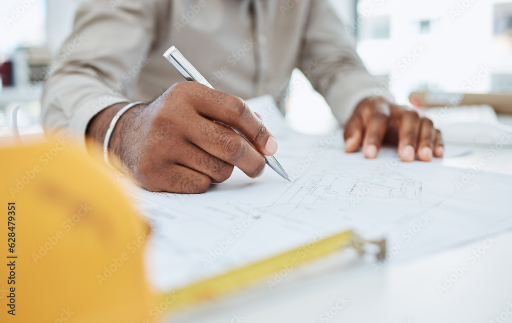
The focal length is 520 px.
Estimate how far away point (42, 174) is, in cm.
22.5
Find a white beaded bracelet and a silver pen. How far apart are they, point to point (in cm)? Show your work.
White beaded bracelet: pixel (112, 127), depth ~ 44.4 cm
Silver pen: pixel (200, 79), depth ~ 41.7 cm
Difference across the image ~ 8.7 cm
Depth difference = 44.4 - 41.7 = 2.7 cm
Total distance = sqrt(difference across the image**2 + depth difference**2) = sqrt(8.7**2 + 2.7**2) = 9.1 cm
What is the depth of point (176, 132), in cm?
39.4
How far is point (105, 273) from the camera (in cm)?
22.6
